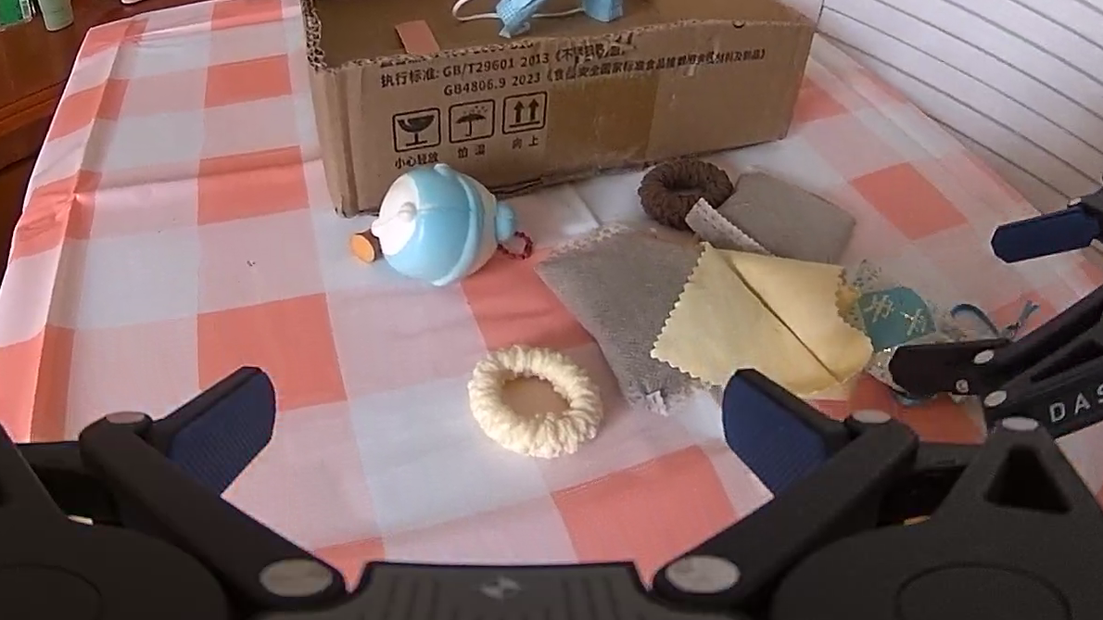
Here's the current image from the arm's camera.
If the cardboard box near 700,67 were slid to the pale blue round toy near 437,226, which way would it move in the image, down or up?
down
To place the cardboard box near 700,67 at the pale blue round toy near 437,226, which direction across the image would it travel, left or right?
left
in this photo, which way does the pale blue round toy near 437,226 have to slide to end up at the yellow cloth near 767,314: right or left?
right
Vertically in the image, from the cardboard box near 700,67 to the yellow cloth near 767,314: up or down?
down
